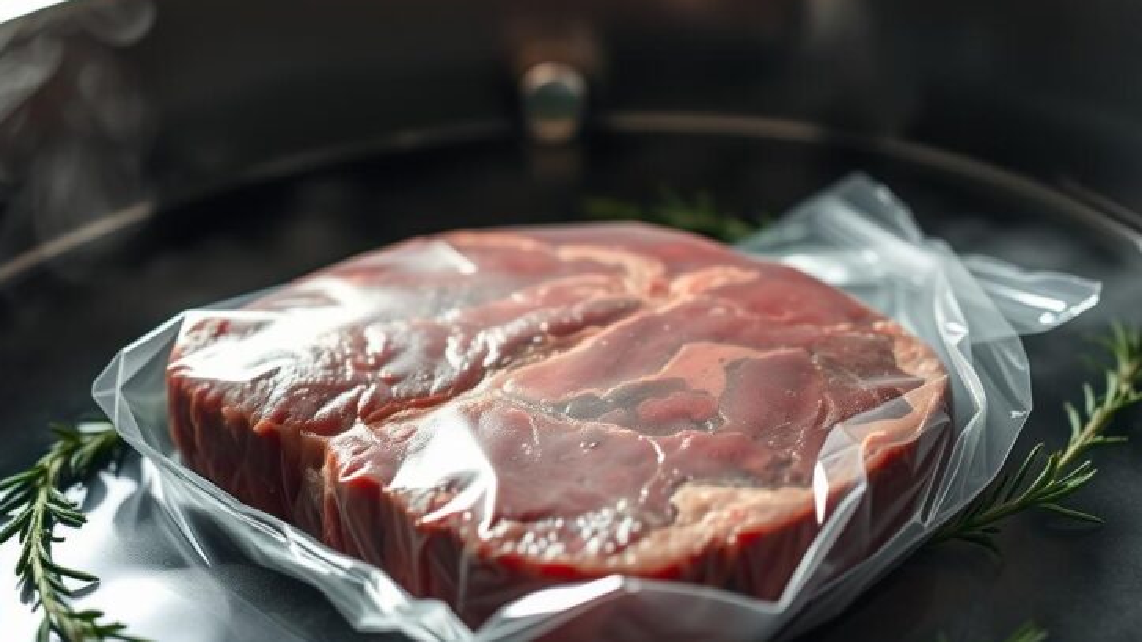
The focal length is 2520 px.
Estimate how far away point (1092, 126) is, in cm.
57.9
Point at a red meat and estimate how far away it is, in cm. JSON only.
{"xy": [555, 412], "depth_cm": 45.0}
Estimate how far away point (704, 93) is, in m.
0.622
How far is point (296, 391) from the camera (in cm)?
45.5
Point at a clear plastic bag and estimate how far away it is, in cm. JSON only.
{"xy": [706, 521], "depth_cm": 42.0}
